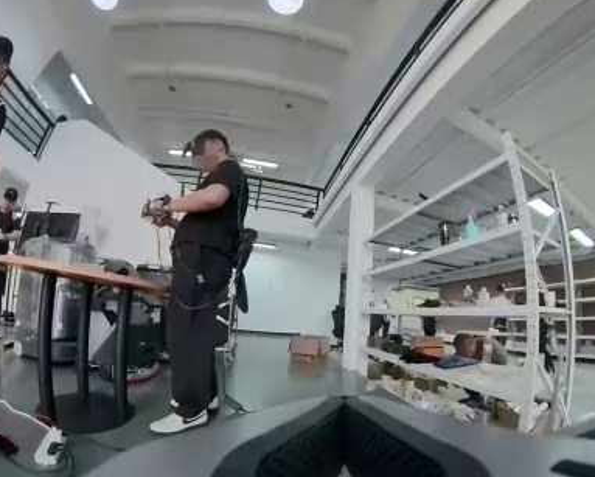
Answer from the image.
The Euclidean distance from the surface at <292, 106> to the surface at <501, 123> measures 5.209 metres.
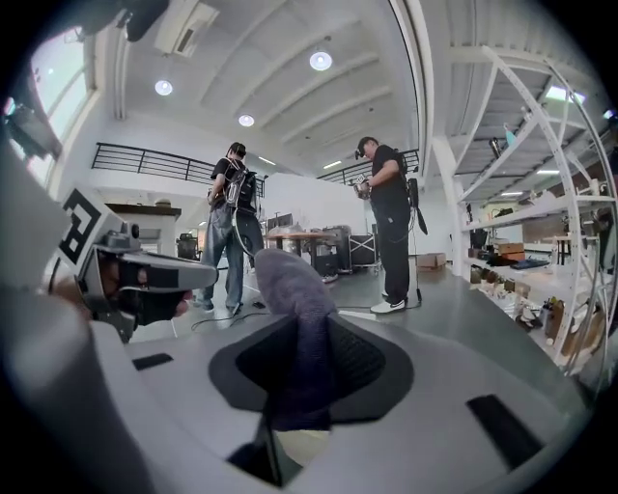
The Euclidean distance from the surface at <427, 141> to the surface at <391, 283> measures 3.109 metres.
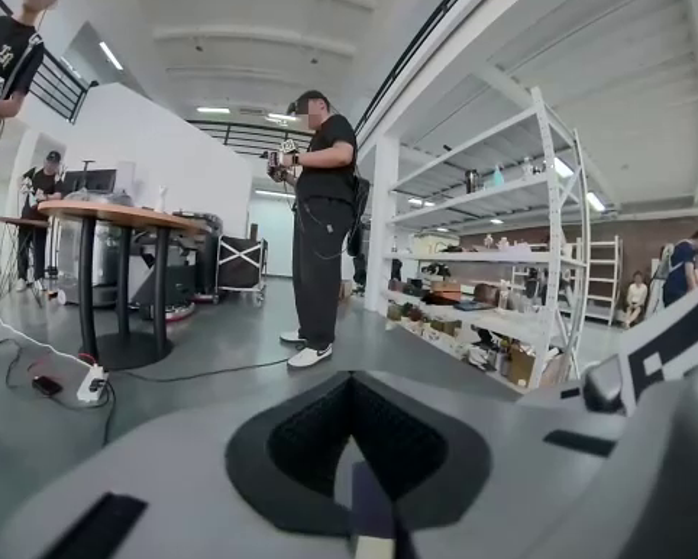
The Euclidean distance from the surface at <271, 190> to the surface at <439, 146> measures 3.925 metres.
